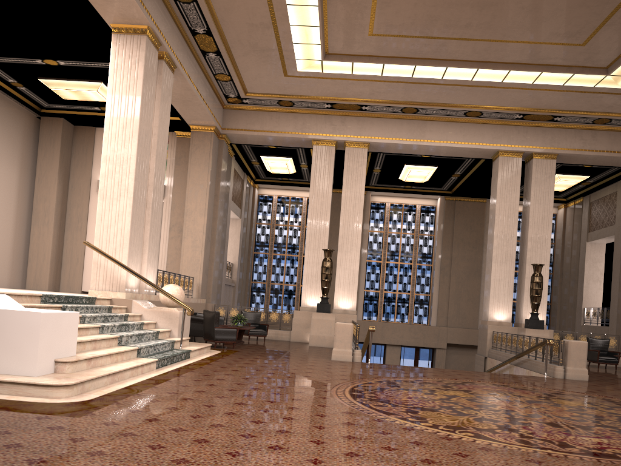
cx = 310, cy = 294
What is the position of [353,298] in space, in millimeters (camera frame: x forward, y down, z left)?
(16618, 139, -1330)

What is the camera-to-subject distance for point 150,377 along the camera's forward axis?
23.0 feet

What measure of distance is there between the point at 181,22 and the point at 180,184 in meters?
5.80

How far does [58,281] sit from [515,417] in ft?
49.6

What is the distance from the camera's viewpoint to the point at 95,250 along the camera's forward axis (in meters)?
9.79

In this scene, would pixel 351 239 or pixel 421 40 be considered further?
pixel 351 239

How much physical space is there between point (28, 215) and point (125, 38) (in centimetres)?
837

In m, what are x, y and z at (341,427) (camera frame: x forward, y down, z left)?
(4.88, 1.22, -0.29)

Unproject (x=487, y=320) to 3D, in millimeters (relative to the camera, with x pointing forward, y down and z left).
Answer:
(16443, 809, -5459)

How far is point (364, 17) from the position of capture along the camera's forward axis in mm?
11586

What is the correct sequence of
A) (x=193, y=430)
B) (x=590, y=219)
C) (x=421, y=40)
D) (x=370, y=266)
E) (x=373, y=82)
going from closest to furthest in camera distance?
(x=193, y=430) < (x=421, y=40) < (x=373, y=82) < (x=590, y=219) < (x=370, y=266)

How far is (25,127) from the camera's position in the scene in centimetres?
1613

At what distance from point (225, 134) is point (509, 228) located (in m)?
9.34

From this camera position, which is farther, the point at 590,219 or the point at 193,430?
the point at 590,219

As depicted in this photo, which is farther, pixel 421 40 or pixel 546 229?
pixel 546 229

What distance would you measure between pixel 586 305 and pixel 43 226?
19.7m

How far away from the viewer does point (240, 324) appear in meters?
13.7

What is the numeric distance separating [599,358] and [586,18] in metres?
8.69

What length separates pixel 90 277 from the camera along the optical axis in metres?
17.1

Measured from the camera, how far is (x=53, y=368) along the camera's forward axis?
582 cm

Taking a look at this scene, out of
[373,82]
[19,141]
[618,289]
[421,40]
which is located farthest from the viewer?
[618,289]

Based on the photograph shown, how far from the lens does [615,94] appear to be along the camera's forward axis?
46.4 feet

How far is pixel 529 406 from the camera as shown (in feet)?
23.0
